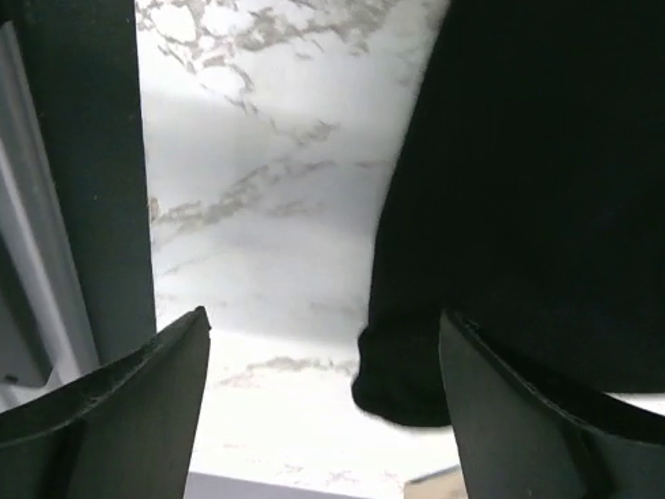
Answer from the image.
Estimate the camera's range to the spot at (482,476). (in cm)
10.8
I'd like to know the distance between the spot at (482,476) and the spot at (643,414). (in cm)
3.9
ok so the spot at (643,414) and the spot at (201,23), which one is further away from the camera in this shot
spot at (201,23)
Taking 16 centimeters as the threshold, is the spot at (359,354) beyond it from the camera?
Yes
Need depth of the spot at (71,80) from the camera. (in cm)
13.1
